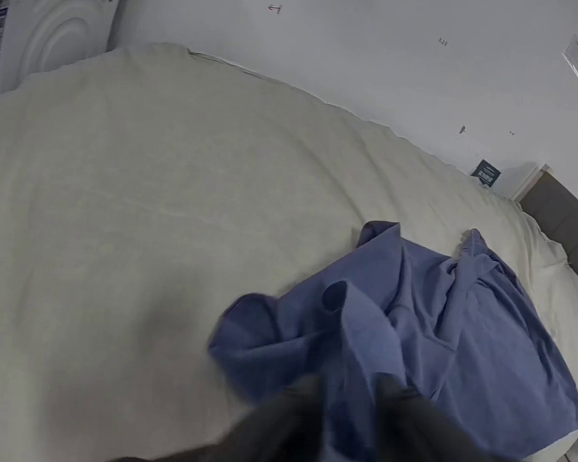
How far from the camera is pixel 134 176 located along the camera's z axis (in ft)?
0.94

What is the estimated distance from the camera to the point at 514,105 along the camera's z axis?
0.94m

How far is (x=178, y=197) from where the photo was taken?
0.29 metres

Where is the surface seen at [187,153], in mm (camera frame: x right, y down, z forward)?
(-139, -104, 352)

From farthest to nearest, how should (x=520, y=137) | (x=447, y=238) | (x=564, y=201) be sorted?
(x=520, y=137) → (x=564, y=201) → (x=447, y=238)

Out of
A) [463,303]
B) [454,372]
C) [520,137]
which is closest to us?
[454,372]

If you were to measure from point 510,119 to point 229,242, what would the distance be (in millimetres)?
1453

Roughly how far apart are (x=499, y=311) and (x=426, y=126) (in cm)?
100.2

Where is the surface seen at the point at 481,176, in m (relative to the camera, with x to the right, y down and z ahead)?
(1.015, -0.326, 1.212)

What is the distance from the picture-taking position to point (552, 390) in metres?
0.25

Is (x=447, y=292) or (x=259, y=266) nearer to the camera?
(x=259, y=266)

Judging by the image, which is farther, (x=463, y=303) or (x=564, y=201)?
(x=564, y=201)

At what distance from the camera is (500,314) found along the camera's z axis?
13.26 inches

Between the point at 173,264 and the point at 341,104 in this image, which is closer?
the point at 173,264

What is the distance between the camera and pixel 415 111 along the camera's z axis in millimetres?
1049

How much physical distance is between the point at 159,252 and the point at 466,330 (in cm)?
35.5

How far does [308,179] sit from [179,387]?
0.33m

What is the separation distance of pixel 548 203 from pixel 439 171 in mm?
812

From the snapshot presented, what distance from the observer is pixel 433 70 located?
3.015 feet

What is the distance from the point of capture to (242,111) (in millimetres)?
520

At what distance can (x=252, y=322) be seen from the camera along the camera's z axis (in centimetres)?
20.6

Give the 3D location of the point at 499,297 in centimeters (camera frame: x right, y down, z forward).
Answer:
(36.5, 11.3, 37.1)

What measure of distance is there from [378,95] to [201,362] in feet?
3.78
